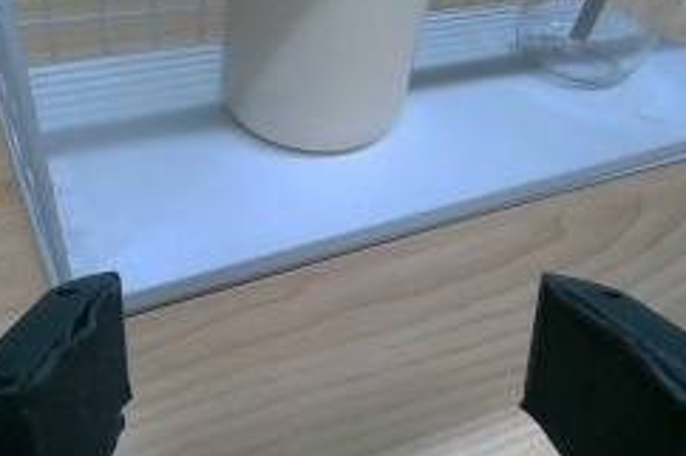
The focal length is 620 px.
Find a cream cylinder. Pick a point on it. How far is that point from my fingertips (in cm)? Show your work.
Where the fingertips would meet: pixel (319, 318), depth ≈ 11.4 cm
Cream cylinder: pixel (327, 4), depth ≈ 22.0 cm
Forward = object depth - fingertip depth = 22.0 - 11.4 = 10.6 cm
Right of the fingertips ≈ 1.2 cm
Down from the fingertips ≈ -10.6 cm
Distance = √(forward² + right² + down²) = √(10.6² + 1.2² + (-10.6)²) = 15.0 cm
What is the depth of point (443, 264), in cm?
25.6
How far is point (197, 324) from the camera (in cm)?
22.3
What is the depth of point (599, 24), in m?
0.303
